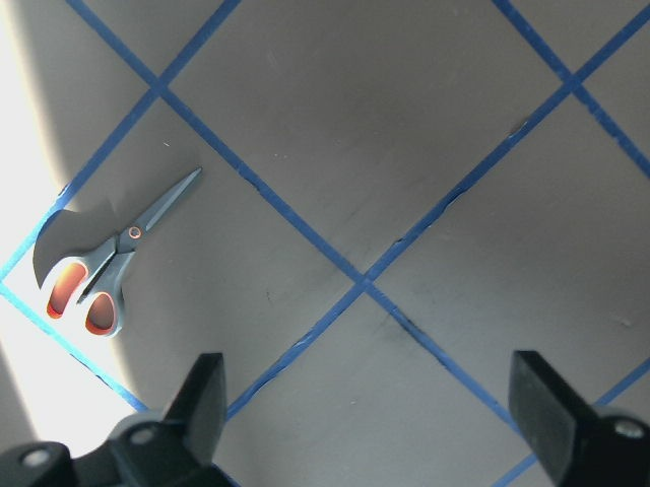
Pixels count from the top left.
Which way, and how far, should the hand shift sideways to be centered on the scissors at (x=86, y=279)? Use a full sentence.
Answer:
Laterally, the scissors at (x=86, y=279) lies away from the gripper tips by 9.2 in left.
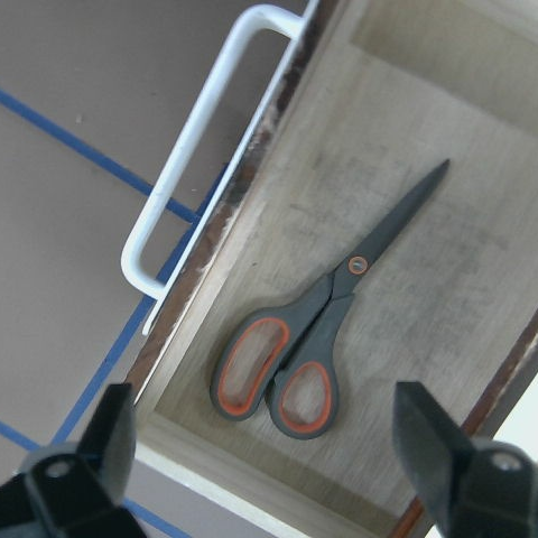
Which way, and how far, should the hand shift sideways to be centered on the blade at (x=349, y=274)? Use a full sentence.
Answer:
Laterally, the blade at (x=349, y=274) lies away from the gripper tips by 2.2 in right.
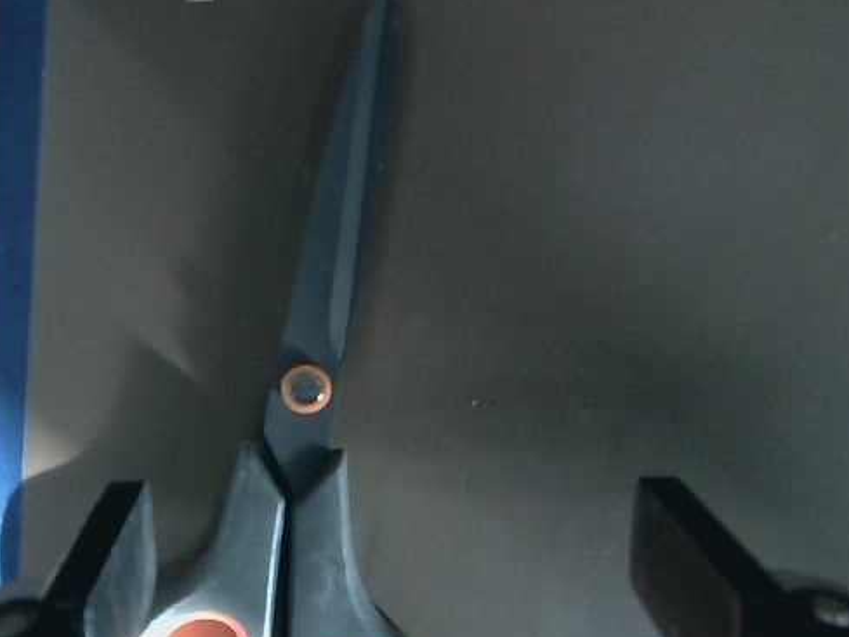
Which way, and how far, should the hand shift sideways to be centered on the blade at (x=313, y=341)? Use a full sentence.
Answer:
Laterally, the blade at (x=313, y=341) lies away from the gripper tips by 0.6 in left.
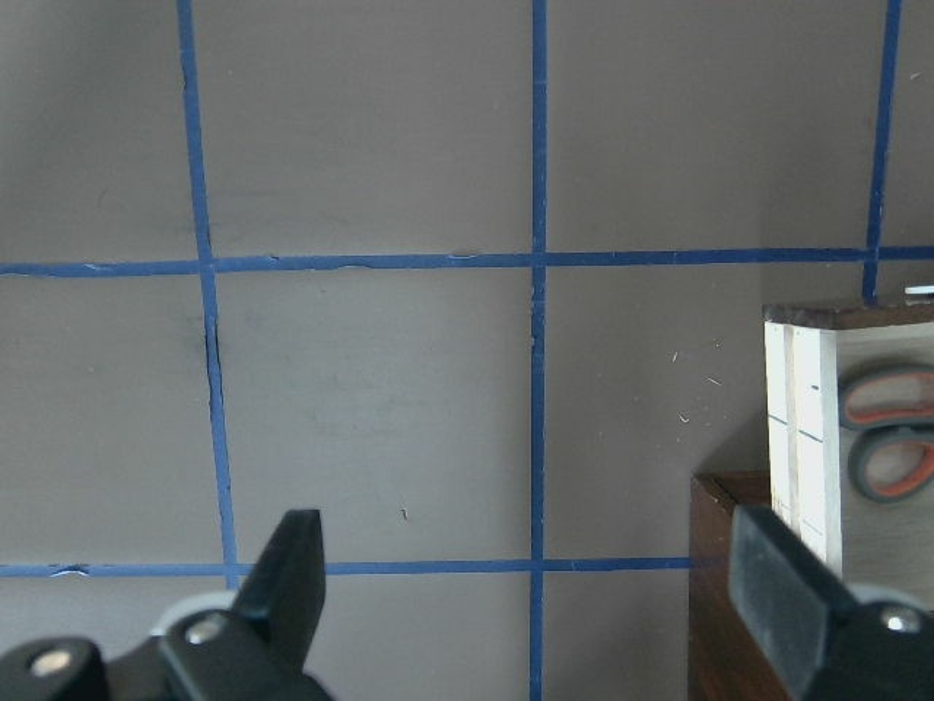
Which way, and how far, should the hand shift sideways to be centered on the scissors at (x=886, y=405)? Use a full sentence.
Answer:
Laterally, the scissors at (x=886, y=405) lies away from the gripper tips by 8.4 in right.
